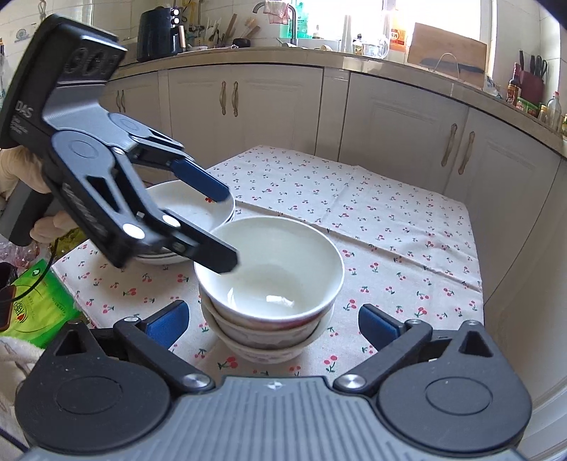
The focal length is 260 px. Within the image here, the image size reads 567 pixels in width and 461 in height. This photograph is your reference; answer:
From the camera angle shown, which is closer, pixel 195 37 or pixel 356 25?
pixel 356 25

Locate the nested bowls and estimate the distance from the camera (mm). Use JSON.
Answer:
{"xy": [269, 280], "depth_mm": 239}

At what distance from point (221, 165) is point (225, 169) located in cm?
3.3

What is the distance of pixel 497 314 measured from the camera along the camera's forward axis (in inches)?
26.74

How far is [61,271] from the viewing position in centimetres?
28.8

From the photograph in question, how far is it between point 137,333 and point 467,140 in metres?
0.861

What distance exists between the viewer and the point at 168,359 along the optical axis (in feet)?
0.209

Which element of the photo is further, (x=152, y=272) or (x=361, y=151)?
(x=361, y=151)

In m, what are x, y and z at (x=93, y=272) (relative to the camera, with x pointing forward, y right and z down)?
(0.292, -0.243, 0.039)

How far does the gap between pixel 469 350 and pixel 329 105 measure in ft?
2.786

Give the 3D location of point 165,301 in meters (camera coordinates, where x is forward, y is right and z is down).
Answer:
(0.270, -0.121, 0.063)

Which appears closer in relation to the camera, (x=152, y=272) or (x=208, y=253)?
(x=208, y=253)

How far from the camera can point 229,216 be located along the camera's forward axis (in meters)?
0.329

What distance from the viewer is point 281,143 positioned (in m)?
0.923

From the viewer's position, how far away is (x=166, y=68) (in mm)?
931

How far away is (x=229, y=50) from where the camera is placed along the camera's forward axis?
747mm

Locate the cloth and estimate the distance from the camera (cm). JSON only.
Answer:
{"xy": [372, 220], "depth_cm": 41.9}

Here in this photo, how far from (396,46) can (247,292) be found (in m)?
1.268

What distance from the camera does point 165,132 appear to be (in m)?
1.185
